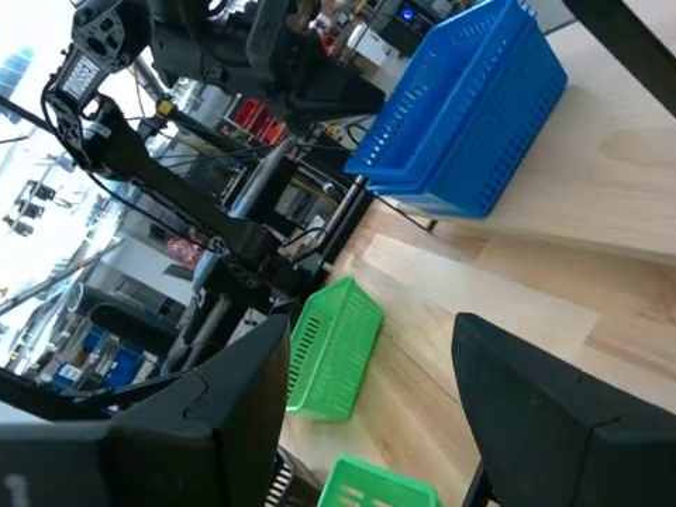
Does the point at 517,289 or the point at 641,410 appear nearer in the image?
the point at 641,410

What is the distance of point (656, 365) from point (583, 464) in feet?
0.705

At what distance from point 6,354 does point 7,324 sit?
243 millimetres

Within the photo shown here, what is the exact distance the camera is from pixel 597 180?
0.266 meters

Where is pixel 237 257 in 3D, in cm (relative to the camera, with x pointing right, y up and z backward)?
(-15.8, -0.6, -71.4)

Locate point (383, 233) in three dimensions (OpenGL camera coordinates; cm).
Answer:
(6.7, 3.0, -67.3)

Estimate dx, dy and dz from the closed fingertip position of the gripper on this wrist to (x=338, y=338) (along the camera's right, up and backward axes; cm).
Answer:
(-0.8, -7.0, -36.9)

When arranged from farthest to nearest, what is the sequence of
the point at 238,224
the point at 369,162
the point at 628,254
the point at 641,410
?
1. the point at 238,224
2. the point at 369,162
3. the point at 628,254
4. the point at 641,410

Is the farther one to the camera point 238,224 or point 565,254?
point 238,224

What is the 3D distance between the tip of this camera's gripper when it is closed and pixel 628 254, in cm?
18.2

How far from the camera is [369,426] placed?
16.62 inches

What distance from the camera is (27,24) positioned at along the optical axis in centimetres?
361.0

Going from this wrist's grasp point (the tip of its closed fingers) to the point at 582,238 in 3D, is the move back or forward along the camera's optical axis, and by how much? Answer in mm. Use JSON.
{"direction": "forward", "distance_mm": 143}

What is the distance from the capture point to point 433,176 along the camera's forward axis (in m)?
0.328

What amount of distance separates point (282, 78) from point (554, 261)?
0.250m

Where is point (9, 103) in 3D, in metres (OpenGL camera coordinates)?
(-0.692, 0.315, -0.942)

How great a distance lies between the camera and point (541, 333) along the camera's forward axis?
0.306 m

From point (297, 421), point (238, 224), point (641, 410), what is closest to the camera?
point (641, 410)

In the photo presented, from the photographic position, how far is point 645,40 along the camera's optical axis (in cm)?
9.8

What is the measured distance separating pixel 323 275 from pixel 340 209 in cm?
14.8

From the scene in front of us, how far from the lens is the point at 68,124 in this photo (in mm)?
556

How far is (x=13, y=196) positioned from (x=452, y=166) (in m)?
4.401

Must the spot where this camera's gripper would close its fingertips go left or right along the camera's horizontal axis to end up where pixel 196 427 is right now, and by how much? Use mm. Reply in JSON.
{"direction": "left", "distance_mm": 27}

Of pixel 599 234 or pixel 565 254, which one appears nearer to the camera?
pixel 599 234

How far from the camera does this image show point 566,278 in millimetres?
313

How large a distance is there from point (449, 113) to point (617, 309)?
0.165 meters

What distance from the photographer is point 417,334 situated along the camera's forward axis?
1.446 ft
